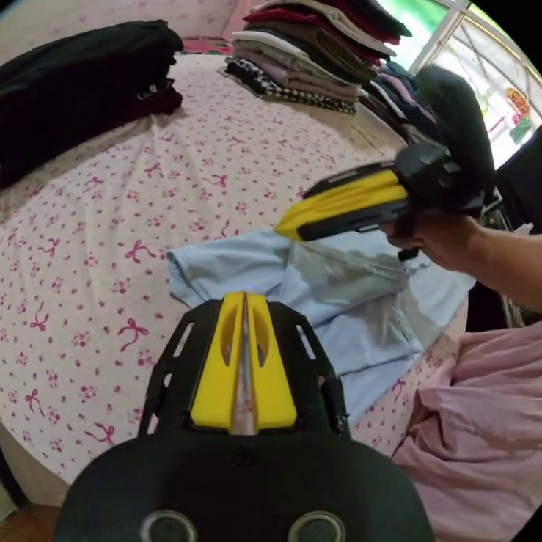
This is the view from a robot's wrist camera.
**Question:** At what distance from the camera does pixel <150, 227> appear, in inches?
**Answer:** 7.3 inches.

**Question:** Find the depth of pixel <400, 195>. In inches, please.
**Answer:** 5.1 inches.

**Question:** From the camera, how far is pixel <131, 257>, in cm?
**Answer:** 16.7 centimeters.

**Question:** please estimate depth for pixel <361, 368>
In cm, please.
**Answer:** 19.1 centimeters.

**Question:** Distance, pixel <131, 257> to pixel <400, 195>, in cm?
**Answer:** 23.0 centimeters.

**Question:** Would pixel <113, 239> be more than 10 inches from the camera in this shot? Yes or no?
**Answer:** No.

